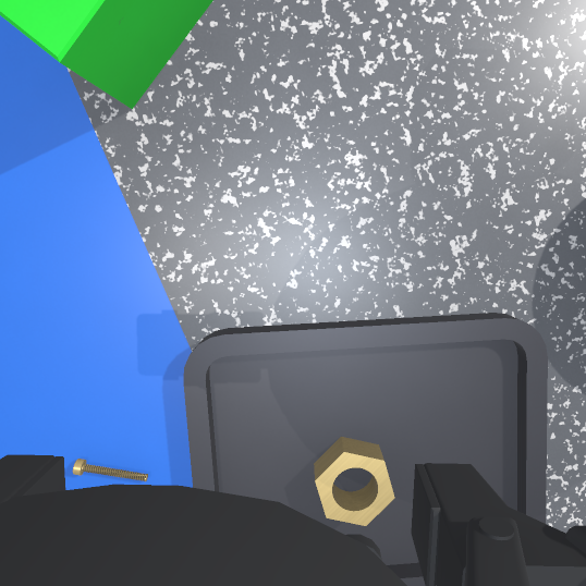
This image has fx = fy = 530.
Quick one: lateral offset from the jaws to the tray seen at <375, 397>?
Right 3.5 cm.
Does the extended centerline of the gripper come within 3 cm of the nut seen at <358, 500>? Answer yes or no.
No.
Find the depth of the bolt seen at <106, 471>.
19.5 cm.
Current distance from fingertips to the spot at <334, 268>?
10.9 cm.
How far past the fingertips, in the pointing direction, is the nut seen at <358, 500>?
9.2 cm.
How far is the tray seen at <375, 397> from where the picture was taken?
19.8 cm.
